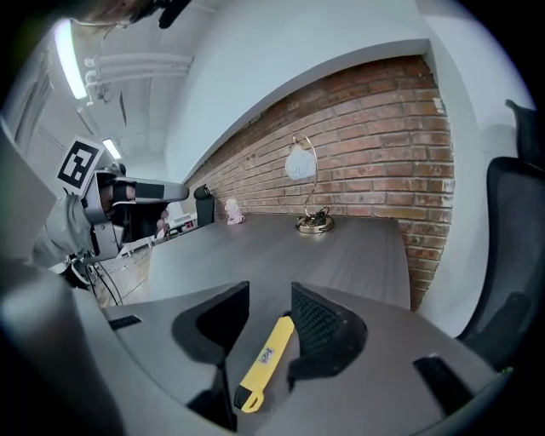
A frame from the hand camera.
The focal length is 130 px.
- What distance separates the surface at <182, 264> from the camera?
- Roughly 45 cm
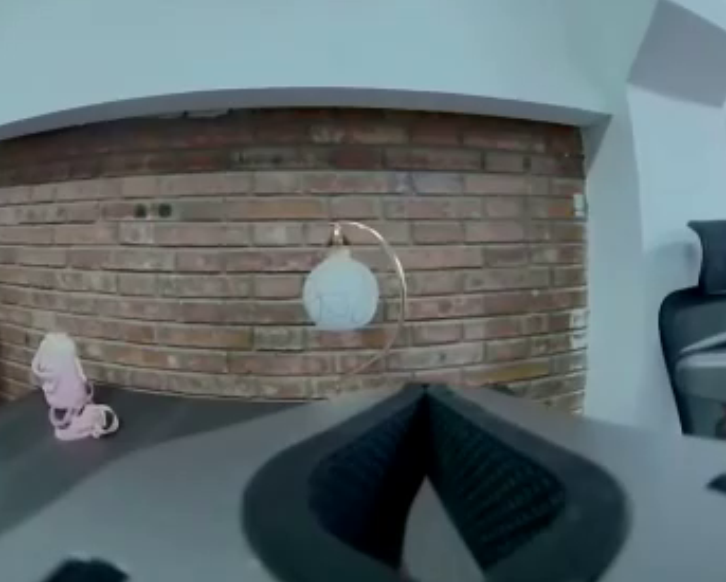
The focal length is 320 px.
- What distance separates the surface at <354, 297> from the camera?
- Roughly 53 cm
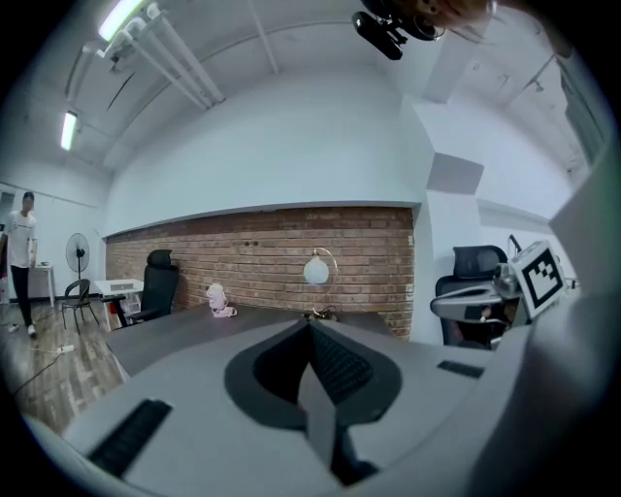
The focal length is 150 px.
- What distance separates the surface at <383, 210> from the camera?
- Roughly 88 cm
